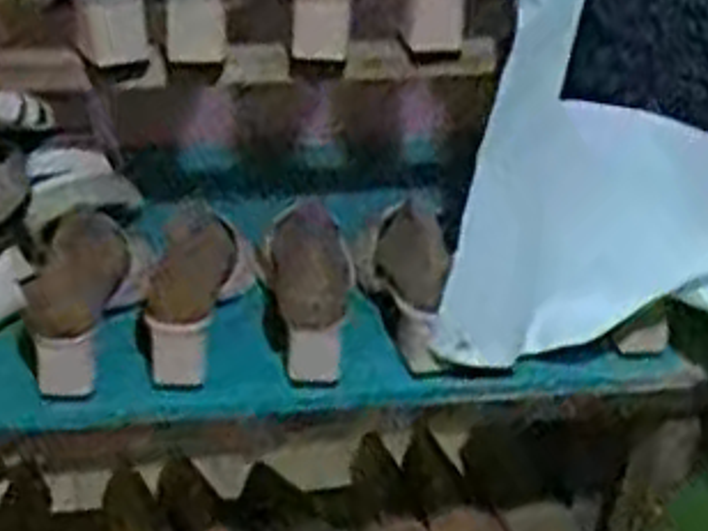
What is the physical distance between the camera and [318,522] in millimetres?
1609

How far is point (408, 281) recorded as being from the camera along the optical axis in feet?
3.972

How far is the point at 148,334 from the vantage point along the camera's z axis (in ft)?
3.768

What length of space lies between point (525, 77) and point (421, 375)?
0.267 metres

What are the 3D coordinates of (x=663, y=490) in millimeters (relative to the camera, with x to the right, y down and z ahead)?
(313, 228, 1366)

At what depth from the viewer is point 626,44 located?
112.3 centimetres

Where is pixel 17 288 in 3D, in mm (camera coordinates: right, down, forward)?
(-296, 21, 1198)

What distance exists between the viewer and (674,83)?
1136mm

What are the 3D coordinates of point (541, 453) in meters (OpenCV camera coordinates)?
(0.214, 0.215, 1.544)

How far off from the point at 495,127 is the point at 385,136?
1.674 ft

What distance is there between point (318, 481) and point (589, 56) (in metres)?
0.688

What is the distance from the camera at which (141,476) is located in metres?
1.600

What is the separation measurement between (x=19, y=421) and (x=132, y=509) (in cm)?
51.1

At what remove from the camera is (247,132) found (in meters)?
1.467

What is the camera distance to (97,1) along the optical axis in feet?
3.537

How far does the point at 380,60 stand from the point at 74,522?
2.469 feet

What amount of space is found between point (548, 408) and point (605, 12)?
552 mm

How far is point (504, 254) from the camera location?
1159 millimetres
